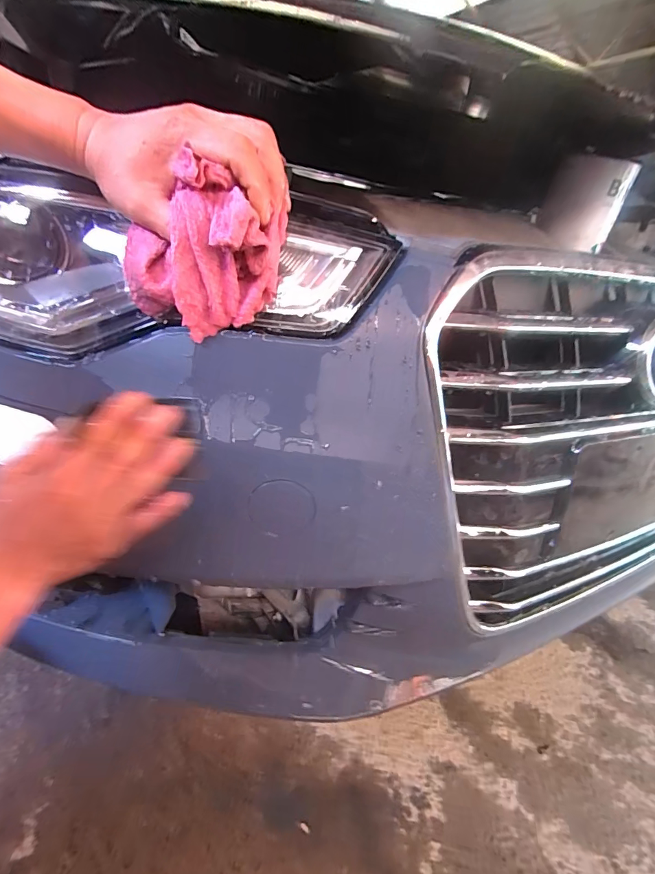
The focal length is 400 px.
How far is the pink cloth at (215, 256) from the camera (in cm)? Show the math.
Opposite edges: (226, 168), (137, 307)
Real size ≈ 12.9 cm
Size in pixels = sqrt((226 - 137)^2 + (307 - 168)^2) = 165 px
Distance = focal length * real size / size in pixels = 400 * 12.9 / 165 = 31.3 cm
